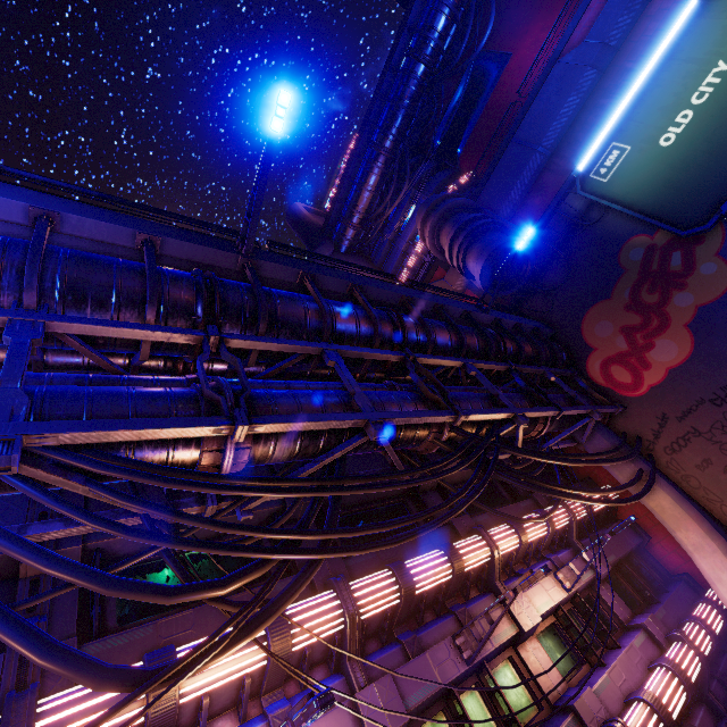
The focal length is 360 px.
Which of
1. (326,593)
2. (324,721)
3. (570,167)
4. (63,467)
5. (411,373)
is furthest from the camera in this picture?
(570,167)

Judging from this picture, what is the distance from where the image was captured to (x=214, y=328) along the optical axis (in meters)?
6.66

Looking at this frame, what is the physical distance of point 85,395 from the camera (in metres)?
4.82

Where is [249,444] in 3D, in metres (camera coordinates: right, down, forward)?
(-1.82, 1.30, 5.80)

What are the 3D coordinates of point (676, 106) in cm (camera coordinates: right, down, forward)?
(1179, -969, 1370)

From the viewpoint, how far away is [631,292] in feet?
49.3

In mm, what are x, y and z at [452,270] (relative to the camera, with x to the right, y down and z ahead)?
(5964, -6192, 24312)

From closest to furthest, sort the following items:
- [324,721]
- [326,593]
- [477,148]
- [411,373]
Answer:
[324,721] → [326,593] → [411,373] → [477,148]

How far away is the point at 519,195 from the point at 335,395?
65.3ft

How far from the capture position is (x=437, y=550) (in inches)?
382

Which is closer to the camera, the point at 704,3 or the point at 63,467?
the point at 63,467

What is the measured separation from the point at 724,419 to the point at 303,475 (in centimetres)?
1494

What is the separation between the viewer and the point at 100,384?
5.98 metres

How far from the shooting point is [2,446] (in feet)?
12.0

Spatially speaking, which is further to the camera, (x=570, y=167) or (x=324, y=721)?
(x=570, y=167)

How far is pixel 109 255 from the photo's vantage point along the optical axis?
23.1 ft

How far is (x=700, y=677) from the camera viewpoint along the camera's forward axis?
1038 centimetres

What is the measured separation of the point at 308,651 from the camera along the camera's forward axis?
6785 millimetres

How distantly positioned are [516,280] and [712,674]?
15.0 metres

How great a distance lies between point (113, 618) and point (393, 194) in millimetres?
43922

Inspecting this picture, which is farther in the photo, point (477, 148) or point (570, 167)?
point (477, 148)

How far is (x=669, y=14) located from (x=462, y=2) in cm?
2473

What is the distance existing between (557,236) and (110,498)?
63.3 ft
